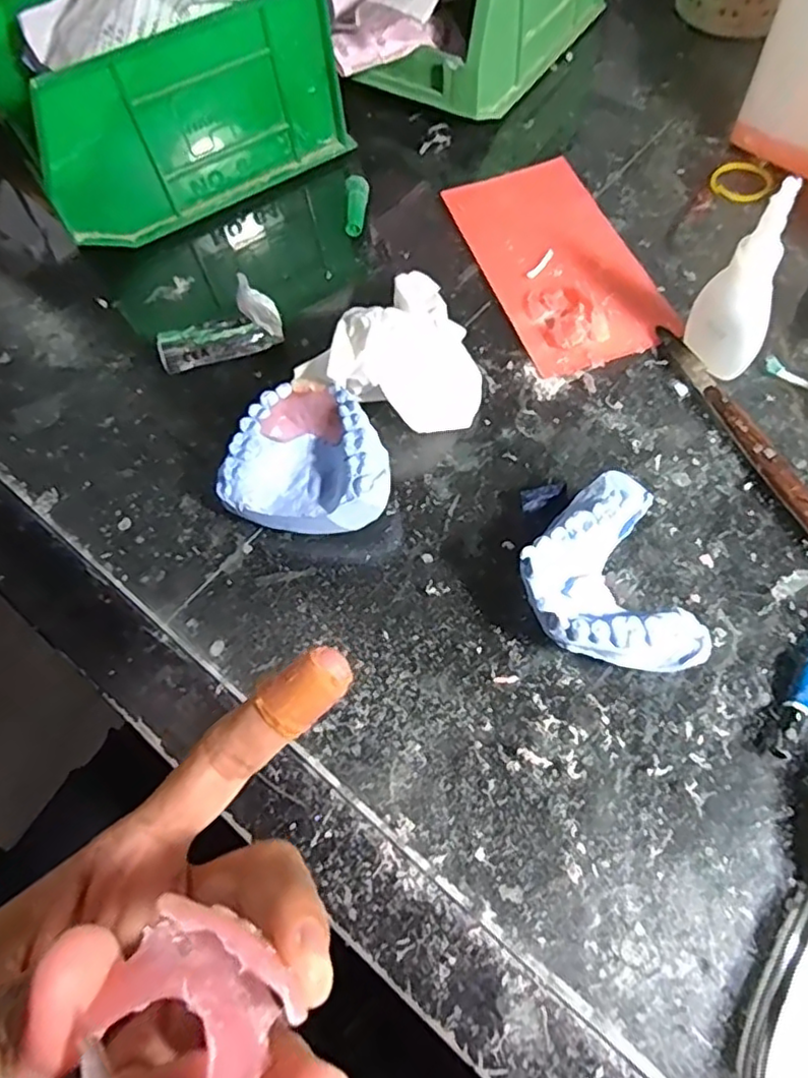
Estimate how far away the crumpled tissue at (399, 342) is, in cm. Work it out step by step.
Endpoints: (336, 325), (482, 390)
True size ≈ 7.0 cm
Size in pixels = √((482 - 336)² + (390 - 325)²) = 160 px
Focal length ≈ 650 px
Distance = focal length × true size / size in pixels = 650 × 7.0 / 160 = 28.4 cm
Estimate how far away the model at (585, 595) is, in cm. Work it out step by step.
Endpoints: (600, 474), (683, 670)
True size ≈ 8.0 cm
Size in pixels = √((683 - 600)² + (670 - 474)²) = 213 px
Distance = focal length × true size / size in pixels = 650 × 8.0 / 213 = 24.4 cm
